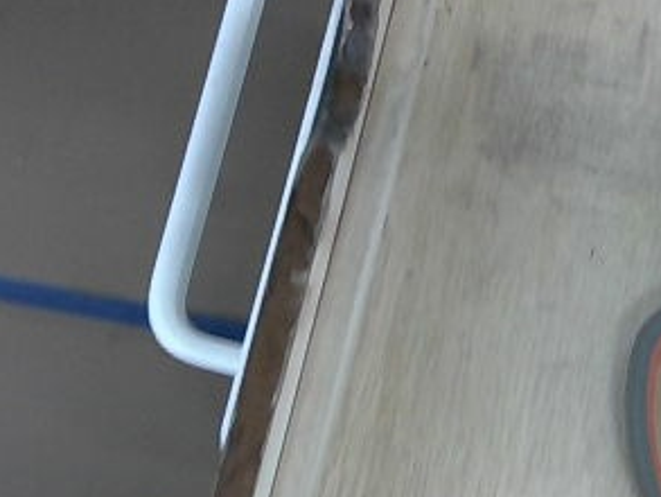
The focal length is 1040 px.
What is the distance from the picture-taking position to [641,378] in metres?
0.302

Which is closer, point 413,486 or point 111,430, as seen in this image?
point 413,486

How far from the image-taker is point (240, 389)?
0.828ft

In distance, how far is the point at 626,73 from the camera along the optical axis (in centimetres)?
32.5

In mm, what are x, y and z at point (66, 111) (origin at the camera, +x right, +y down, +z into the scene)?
(-108, -56, 435)

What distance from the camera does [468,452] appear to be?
305 millimetres

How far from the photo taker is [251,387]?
0.251 meters

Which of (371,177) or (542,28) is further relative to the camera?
(542,28)

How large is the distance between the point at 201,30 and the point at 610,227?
205 millimetres

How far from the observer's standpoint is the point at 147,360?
42.2 cm

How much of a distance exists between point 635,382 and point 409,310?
0.229 feet

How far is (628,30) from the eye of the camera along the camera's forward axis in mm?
327

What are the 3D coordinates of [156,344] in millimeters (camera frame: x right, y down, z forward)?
(-69, 38, 423)

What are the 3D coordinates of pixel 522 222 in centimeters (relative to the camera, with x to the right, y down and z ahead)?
(5.9, -0.8, 31.8)

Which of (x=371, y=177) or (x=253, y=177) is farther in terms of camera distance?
(x=253, y=177)

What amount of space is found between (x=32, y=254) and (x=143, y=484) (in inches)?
4.00

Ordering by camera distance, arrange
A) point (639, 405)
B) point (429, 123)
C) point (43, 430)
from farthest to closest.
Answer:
point (43, 430) > point (429, 123) > point (639, 405)

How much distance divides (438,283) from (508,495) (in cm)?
6.5

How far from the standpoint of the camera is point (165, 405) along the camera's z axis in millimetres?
420

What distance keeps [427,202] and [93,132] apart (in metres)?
0.174

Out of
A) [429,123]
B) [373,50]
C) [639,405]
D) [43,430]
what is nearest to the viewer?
[373,50]

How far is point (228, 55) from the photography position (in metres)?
0.296

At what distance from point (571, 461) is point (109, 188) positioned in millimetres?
222
